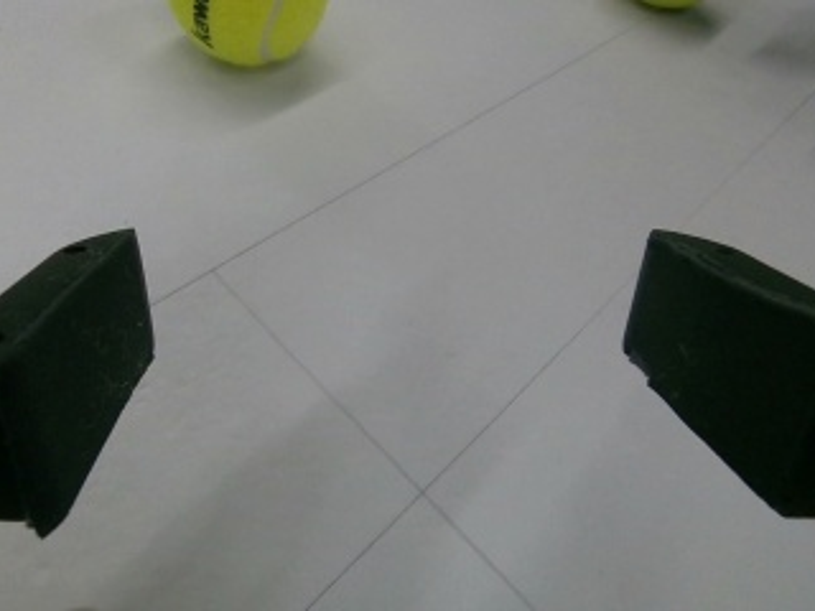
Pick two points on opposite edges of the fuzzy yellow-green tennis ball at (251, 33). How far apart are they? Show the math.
Real size ≈ 4.9 cm
Endpoints: (187, 33), (311, 33)
Size in the image = 311 - 187 = 124 px
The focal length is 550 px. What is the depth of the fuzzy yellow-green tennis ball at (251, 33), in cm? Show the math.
Distance = focal length · real size / size in the image = 550 · 4.9 / 124 = 21.7 cm
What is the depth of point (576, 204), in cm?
21.5
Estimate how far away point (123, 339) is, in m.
0.089
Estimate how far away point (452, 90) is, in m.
0.247
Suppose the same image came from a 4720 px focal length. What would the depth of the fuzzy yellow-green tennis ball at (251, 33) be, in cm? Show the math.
Distance = focal length · real size / size in the image = 4720 · 4.9 / 124 = 186.5 cm
